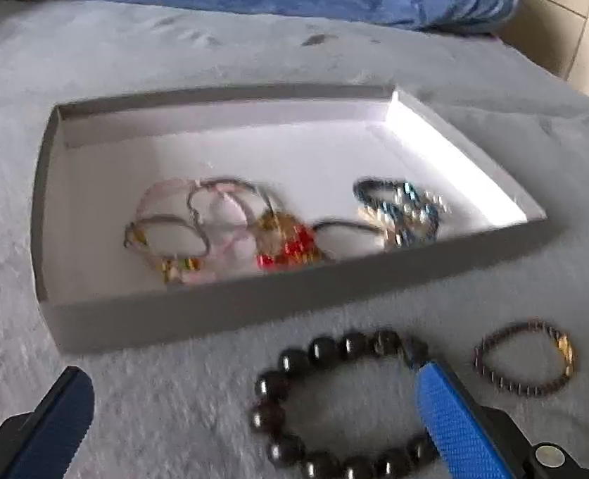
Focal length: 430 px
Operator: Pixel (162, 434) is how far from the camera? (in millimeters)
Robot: 147 mm.
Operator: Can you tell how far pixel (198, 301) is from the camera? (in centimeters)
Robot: 16.7 cm.
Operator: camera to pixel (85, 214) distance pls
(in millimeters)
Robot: 231 mm.
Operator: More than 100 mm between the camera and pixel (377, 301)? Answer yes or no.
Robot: Yes.
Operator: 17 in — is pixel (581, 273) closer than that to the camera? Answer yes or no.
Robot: Yes.
